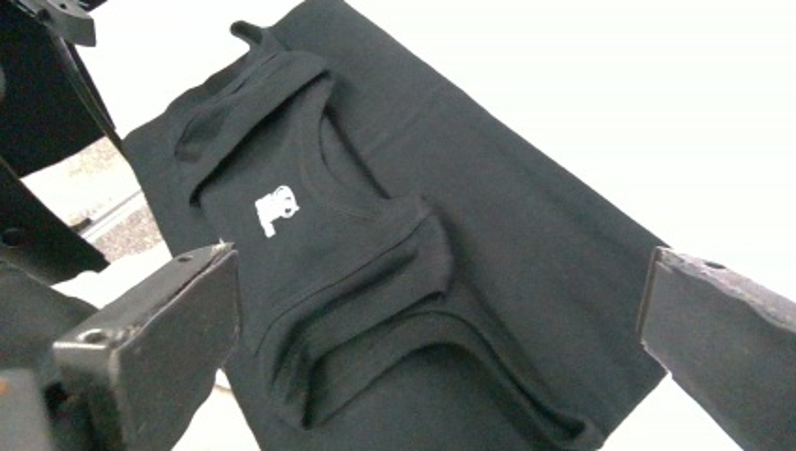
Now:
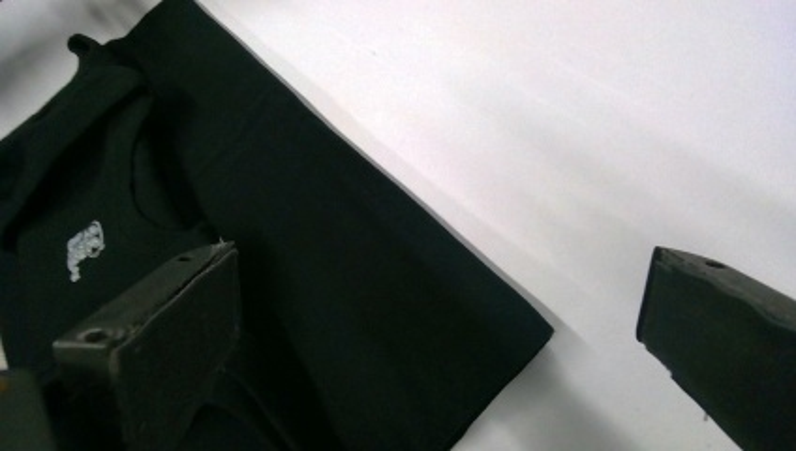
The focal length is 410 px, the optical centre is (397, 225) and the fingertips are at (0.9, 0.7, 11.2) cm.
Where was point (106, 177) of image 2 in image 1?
[291, 148]
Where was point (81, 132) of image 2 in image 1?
[274, 107]
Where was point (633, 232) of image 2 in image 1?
out of view
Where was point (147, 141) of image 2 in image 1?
[329, 119]
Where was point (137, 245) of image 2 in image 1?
[342, 209]
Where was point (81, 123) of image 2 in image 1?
[275, 98]
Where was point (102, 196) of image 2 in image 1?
[288, 164]
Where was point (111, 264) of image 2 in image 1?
[309, 224]
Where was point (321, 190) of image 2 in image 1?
[503, 175]
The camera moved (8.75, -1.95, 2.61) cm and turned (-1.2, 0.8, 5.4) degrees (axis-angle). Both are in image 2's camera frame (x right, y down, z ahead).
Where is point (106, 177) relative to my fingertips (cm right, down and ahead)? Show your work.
Match in image 1: (291, 148)
Lens distortion: small
Corrected for the turn = (291, 148) rotated by (1.2, -0.8, -5.4) degrees = (277, 149)
Parallax in x = 277 - 106 = 171 px
Pixels from centre = 277 - 397 = -120 px
Depth = (focal length * move right - pixels from centre * move ahead) / parallax = (410 * 8.75 - (-120) * 2.61) / 171 = (3587.5 - (-313.2)) / 171 = 3900.7 / 171 = 22.8 cm
Right of the camera ~ -16.4 cm
Down from the camera ~ -2.7 cm
From the fingertips = (right, down, depth) - fingertips = (-16.4, -2.7, 22.8) - (0.9, 0.7, 11.2) = (-17.3, -3.4, 11.6) cm
Between the fingers? no
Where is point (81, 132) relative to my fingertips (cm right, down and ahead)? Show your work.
Match in image 1: (274, 107)
Lens distortion: small
Corrected for the turn = (274, 107) rotated by (1.2, -0.8, -5.4) degrees = (256, 110)
Parallax in x = 256 - 81 = 175 px
Pixels from centre = 256 - 397 = -141 px
Depth = (focal length * move right - pixels from centre * move ahead) / parallax = (410 * 8.75 - (-141) * 2.61) / 175 = (3587.5 - (-368.01)) / 175 = 3955.51 / 175 = 22.6 cm
Right of the camera ~ -17.6 cm
Down from the camera ~ -5.2 cm
From the fingertips = (right, down, depth) - fingertips = (-17.6, -5.2, 22.6) - (0.9, 0.7, 11.2) = (-18.5, -5.9, 11.4) cm
Between the fingers? no
